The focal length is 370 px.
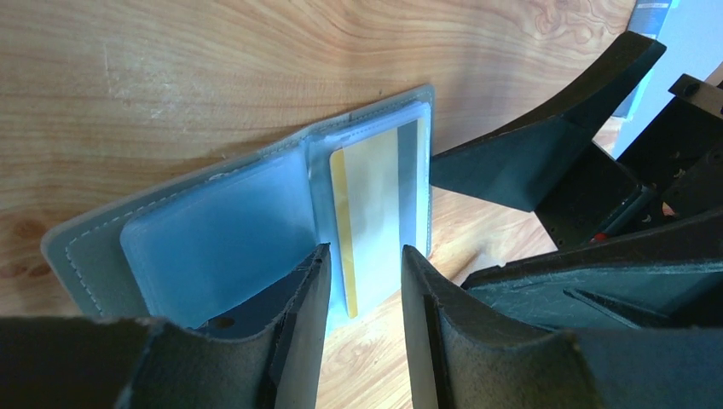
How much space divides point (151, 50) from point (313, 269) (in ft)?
0.236

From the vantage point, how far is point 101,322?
0.033 meters

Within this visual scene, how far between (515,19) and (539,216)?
0.387 feet

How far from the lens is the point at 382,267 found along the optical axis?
0.588ft

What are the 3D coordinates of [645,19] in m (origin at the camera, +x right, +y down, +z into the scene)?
(0.295, -0.201, 0.387)

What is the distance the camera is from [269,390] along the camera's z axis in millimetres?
61

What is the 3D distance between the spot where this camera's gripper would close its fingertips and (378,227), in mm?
20

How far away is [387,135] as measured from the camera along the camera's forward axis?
150 mm

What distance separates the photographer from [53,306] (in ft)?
0.311

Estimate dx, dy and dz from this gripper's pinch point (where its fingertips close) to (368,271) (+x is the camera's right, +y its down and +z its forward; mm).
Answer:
(2, 12, 23)

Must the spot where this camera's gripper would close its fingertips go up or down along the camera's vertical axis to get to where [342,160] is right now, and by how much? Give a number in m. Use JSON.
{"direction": "up", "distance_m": 0.035}

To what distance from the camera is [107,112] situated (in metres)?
0.089

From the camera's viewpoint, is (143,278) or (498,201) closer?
(143,278)

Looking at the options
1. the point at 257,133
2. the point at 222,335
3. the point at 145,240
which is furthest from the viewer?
the point at 257,133

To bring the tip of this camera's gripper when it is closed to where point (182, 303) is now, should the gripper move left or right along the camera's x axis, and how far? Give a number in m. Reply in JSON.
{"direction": "left", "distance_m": 0.054}

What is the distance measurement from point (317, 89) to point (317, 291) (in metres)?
0.072

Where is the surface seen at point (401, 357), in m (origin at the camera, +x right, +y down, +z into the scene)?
(0.024, 0.106, 0.262)

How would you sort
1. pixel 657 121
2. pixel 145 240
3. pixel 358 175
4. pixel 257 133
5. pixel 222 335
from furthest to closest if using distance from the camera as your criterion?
pixel 657 121, pixel 358 175, pixel 257 133, pixel 145 240, pixel 222 335

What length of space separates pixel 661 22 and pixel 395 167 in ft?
1.343

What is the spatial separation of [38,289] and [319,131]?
0.092 metres

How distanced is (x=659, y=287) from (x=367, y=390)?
0.593 feet

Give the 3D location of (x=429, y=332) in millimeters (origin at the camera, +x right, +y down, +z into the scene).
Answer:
(13, 27, 80)

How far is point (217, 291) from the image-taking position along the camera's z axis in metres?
0.117

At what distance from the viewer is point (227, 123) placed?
0.112 meters

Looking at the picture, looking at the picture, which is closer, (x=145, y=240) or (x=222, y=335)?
(x=222, y=335)

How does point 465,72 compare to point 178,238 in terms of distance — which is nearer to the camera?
point 178,238

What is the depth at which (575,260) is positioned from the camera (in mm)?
116
